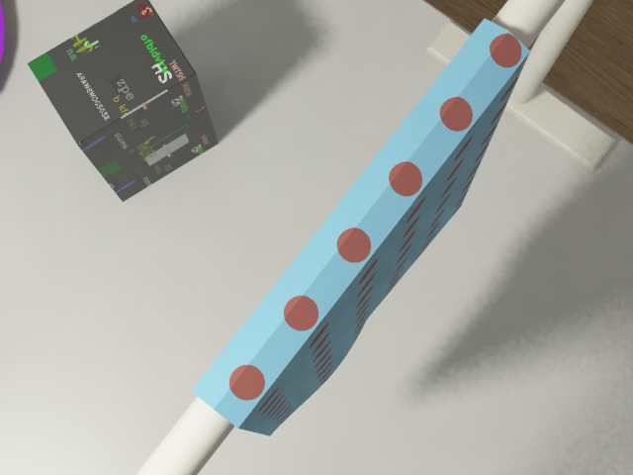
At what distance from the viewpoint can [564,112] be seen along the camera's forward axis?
86.4 cm

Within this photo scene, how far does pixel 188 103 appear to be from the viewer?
2.453ft

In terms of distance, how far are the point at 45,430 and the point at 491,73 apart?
520 mm

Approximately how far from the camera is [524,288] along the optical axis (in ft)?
2.79

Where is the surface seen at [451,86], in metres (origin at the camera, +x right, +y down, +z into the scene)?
(0.053, -0.059, 0.438)

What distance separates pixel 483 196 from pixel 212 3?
0.27 metres

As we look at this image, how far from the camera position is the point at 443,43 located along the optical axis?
2.869ft

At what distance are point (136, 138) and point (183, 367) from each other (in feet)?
0.62

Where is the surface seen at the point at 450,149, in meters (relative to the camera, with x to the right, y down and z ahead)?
(0.052, -0.034, 0.436)

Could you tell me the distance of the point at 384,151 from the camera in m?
0.43

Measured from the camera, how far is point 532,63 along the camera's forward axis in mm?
784

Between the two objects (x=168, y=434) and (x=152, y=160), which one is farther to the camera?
(x=152, y=160)

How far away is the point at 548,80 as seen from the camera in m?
1.63

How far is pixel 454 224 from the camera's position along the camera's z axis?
860mm

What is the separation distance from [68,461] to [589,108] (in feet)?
3.43

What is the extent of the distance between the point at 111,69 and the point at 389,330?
0.955ft

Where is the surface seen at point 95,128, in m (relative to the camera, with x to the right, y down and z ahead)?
(-0.138, -0.068, 0.699)

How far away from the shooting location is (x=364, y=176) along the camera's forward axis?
1.423 feet

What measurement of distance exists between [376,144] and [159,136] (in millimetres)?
184

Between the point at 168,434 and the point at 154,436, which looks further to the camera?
the point at 154,436
